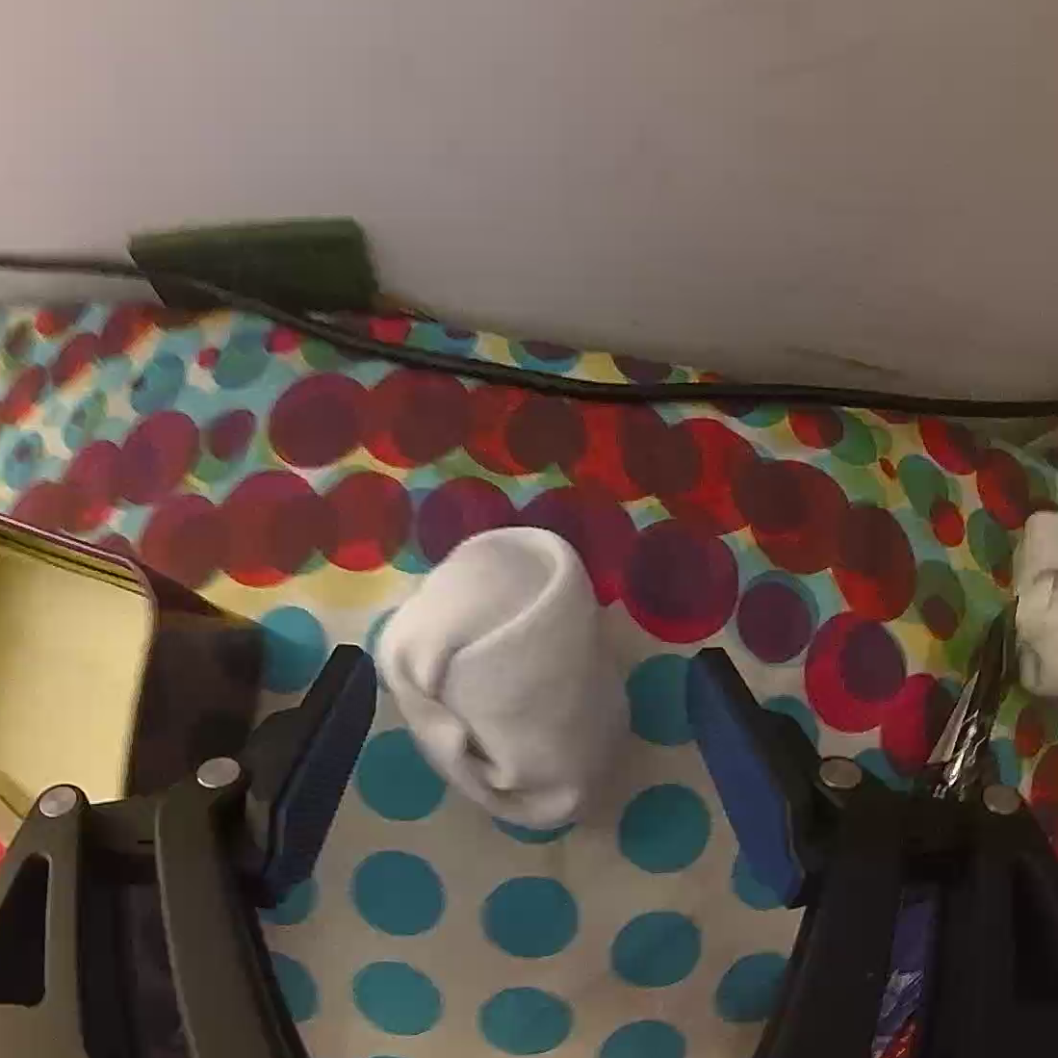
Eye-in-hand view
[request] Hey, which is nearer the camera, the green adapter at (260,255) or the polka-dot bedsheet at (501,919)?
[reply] Between the polka-dot bedsheet at (501,919) and the green adapter at (260,255), the nearer to the camera turns out to be the polka-dot bedsheet.
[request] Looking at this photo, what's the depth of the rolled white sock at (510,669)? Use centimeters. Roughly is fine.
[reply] Measured from the camera, the rolled white sock at (510,669) is 10 cm away.
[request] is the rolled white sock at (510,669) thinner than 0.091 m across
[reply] Yes.
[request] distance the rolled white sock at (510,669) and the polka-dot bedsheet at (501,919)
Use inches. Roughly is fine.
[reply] The vector from the rolled white sock at (510,669) to the polka-dot bedsheet at (501,919) has a length of 3 in.
